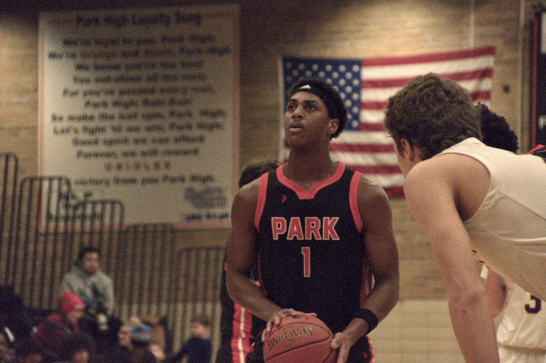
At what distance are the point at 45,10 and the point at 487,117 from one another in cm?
1463

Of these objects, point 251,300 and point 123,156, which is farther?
point 123,156

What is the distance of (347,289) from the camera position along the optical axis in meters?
5.93

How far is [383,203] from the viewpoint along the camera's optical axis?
598cm

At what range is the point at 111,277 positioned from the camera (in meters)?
19.3

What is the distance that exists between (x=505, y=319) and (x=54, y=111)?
1323 cm

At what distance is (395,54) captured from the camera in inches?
732

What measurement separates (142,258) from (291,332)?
1387cm

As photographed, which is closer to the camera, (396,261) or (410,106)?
(410,106)

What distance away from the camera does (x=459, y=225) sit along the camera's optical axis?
12.8ft

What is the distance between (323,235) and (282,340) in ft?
2.36

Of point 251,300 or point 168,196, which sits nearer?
point 251,300

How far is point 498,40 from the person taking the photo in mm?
18098

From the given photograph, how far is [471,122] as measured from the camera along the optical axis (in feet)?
14.7

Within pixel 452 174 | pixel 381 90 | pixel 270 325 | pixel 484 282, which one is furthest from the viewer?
pixel 381 90

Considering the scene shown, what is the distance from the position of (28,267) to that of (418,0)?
23.0ft

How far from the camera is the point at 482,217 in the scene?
13.4 ft

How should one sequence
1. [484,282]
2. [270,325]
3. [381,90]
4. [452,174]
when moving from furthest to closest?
[381,90], [484,282], [270,325], [452,174]

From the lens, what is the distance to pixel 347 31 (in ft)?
61.9

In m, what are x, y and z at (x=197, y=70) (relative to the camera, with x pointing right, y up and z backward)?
(-1.10, 1.61, -19.42)

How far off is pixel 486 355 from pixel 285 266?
7.42 feet

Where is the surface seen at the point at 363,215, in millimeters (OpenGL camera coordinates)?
(402, -150, -5969)

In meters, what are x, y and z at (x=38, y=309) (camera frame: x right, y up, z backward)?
(-2.87, -1.57, -16.44)
